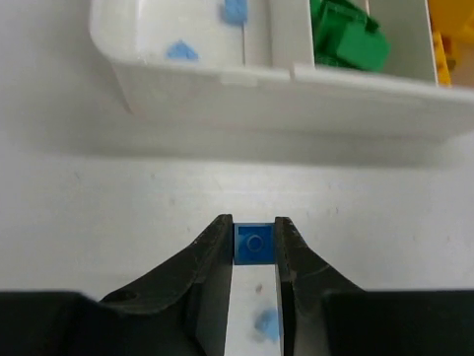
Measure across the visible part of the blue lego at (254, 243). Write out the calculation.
Actual span ~ 1.4 cm
Edges: (254, 224), (254, 264)
Span in pixels = 264 - 224 = 40 px
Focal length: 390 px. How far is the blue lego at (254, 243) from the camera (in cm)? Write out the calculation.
Depth = focal length * actual span / span in pixels = 390 * 1.4 / 40 = 13.7 cm
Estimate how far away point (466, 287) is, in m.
0.303
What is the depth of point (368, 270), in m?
0.277
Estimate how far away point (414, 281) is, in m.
0.288
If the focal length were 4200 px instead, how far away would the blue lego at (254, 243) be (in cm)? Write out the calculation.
Depth = focal length * actual span / span in pixels = 4200 * 1.4 / 40 = 147.0 cm
